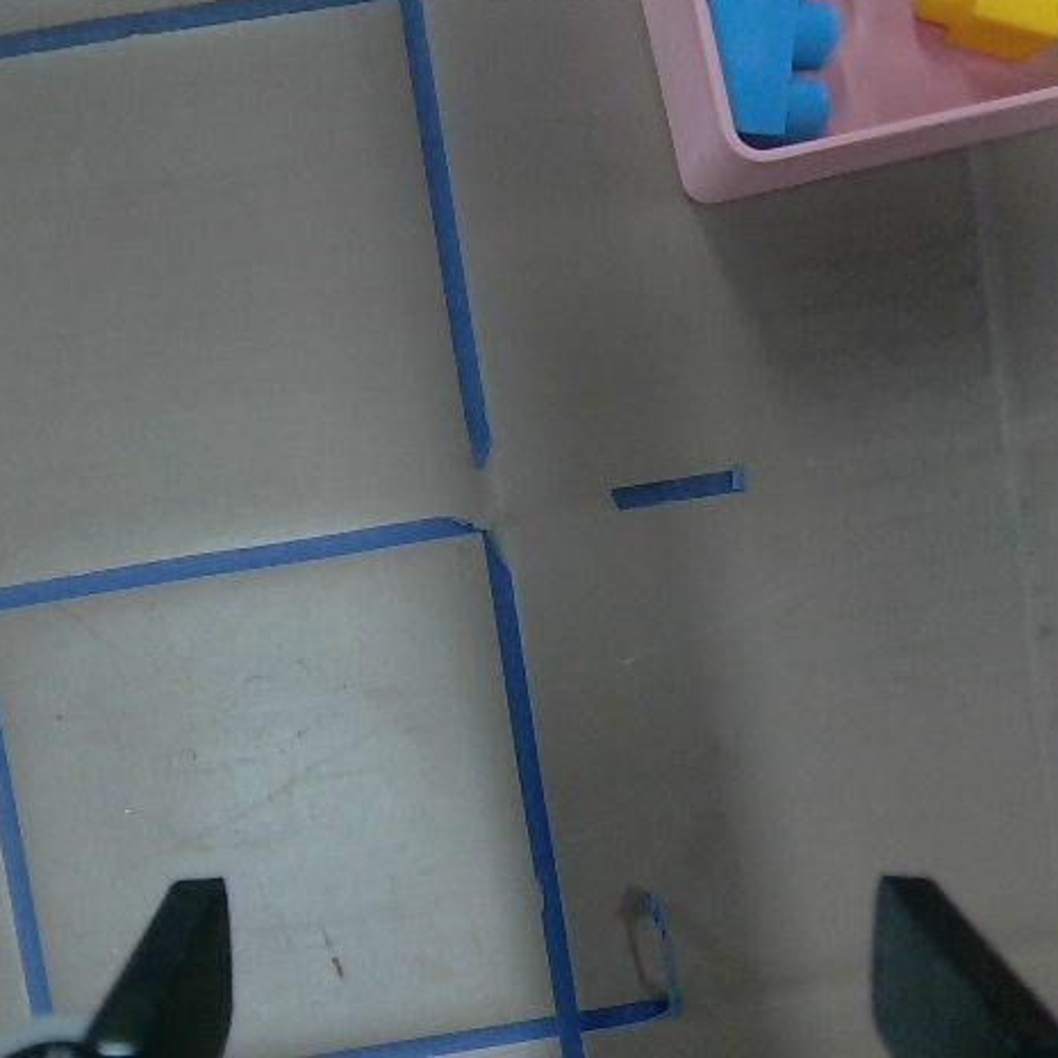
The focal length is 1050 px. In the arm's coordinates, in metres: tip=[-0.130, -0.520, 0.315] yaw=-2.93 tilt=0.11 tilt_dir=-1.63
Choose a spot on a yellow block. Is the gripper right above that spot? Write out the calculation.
Yellow block: pixel (995, 10)
Where the gripper would land: (490, 636)
Gap right in the picture ≈ 0.218 m
Gap up in the picture ≈ 0.266 m
Picture right, in the arm's axes = (cos(yaw), sin(yaw)) = (cos(-2.93), sin(-2.93)) = (-0.978, -0.210)
Picture up, in the arm's axes = (-sin(yaw), cos(yaw)) = (0.210, -0.978)
Move = gap right * picture right + gap up * picture up = 0.218 * (-0.978, -0.210) + 0.266 * (0.210, -0.978) = (-0.157, -0.306) m
Target = tip + move = (-0.130, -0.520) + (-0.157, -0.306) = (-0.287, -0.826) m
Distance to move = sqrt((-0.157)^2 + (-0.306)^2) = 0.344 m
Lined up (within 0.02 m)? 0.344 >= 0.02, so no
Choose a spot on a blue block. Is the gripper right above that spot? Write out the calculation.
Blue block: pixel (772, 32)
Where the gripper would land: (490, 636)
Gap right in the picture ≈ 0.120 m
Gap up in the picture ≈ 0.252 m
Picture right, in the arm's axes = (cos(yaw), sin(yaw)) = (cos(-2.93), sin(-2.93)) = (-0.978, -0.210)
Picture up, in the arm's axes = (-sin(yaw), cos(yaw)) = (0.210, -0.978)
Move = gap right * picture right + gap up * picture up = 0.120 * (-0.978, -0.210) + 0.252 * (0.210, -0.978) = (-0.064, -0.272) m
Target = tip + move = (-0.130, -0.520) + (-0.064, -0.272) = (-0.194, -0.792) m
Distance to move = sqrt((-0.064)^2 + (-0.272)^2) = 0.279 m
Lined up (within 0.02 m)? 0.279 >= 0.02, so no
